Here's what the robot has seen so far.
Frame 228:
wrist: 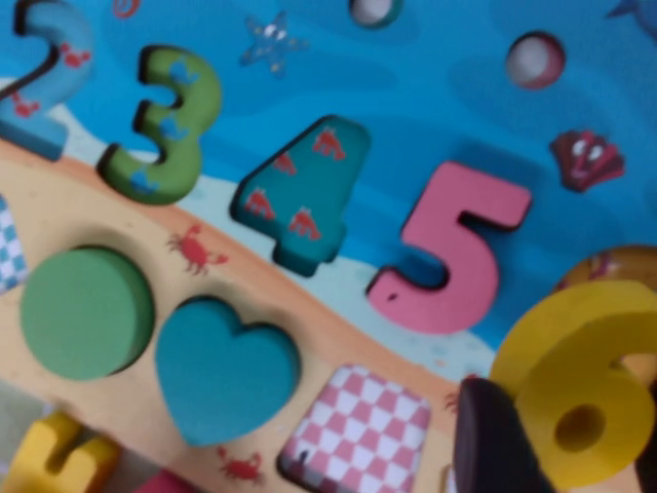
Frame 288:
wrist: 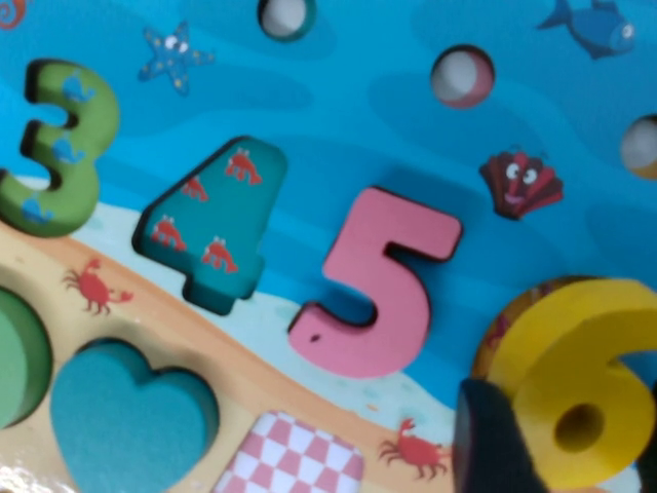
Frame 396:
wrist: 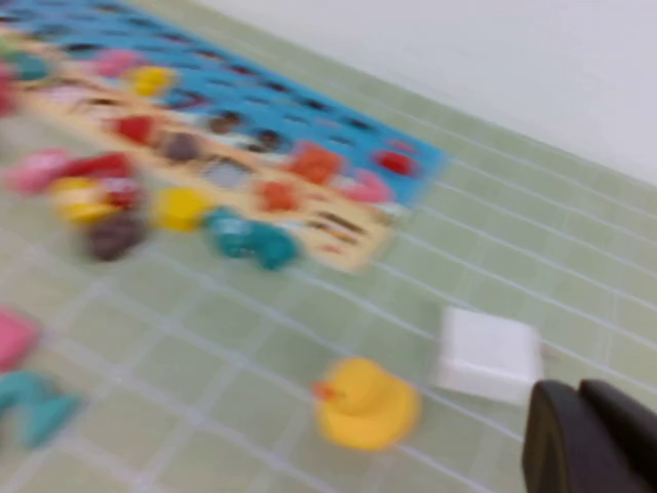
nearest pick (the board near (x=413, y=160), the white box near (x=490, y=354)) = The white box
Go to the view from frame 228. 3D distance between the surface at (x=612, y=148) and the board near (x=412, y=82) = 0.05 meters
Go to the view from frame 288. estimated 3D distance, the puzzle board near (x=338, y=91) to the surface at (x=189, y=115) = 0.03 meters
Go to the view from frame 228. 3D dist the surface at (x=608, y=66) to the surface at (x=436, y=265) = 0.06 meters
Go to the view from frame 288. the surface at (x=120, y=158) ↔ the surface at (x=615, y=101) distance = 0.11 meters
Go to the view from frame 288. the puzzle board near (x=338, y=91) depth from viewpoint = 0.14 meters
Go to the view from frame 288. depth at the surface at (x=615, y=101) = 0.13 meters
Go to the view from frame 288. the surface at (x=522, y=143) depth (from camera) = 0.13 meters
